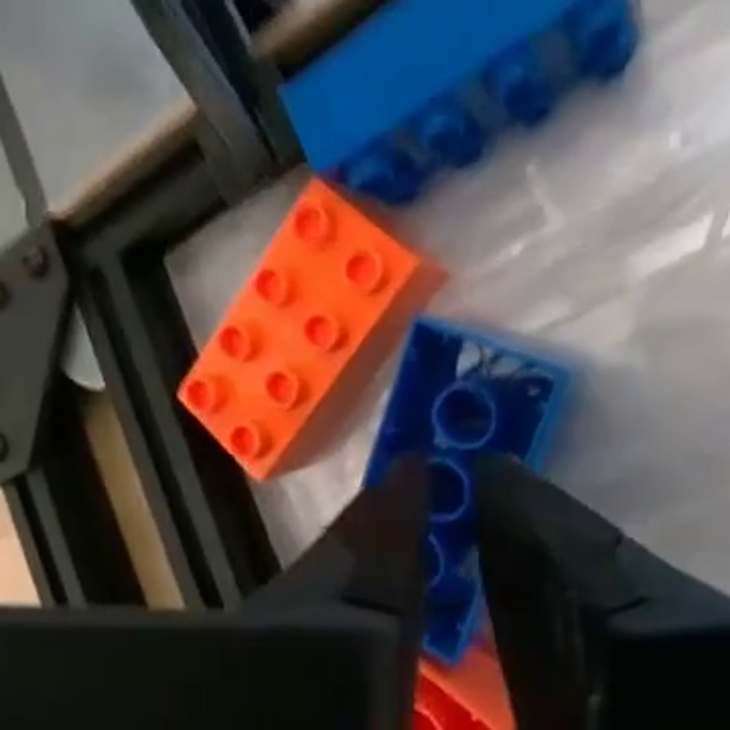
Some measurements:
Q1. A point one quarter of the way from the orange block located at column 339, row 286 toward the blue block located at column 449, row 69 lies on which side of the orange block located at column 339, row 286, left or right?
A1. Right.

Q2. Would it be wrong to deny that the orange block located at column 339, row 286 is to the right of the blue block located at column 449, row 69, from the camera's perspective?
A2. No.

